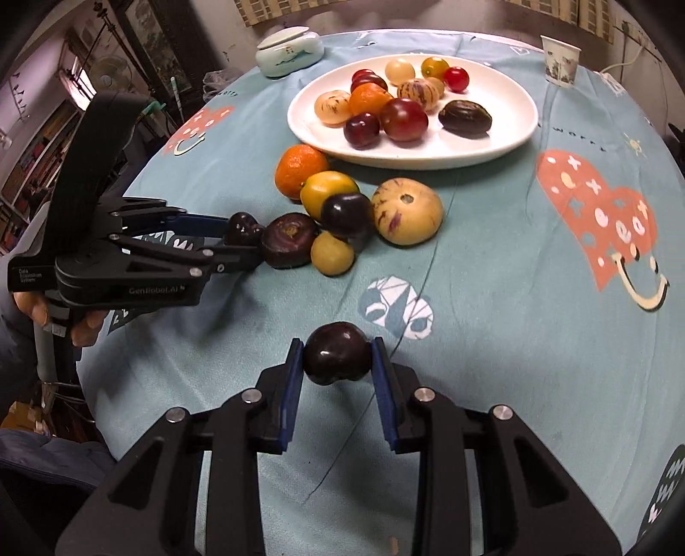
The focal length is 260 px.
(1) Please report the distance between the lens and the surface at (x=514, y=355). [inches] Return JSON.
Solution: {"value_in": 4.7}
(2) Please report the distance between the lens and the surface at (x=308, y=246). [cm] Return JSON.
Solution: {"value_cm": 17.0}
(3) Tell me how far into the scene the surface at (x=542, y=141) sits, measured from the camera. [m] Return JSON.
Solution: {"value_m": 0.172}
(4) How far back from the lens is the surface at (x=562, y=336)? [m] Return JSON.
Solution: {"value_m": 0.113}
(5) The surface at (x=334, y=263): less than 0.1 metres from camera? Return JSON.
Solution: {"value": false}
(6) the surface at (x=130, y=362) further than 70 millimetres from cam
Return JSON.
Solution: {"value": true}
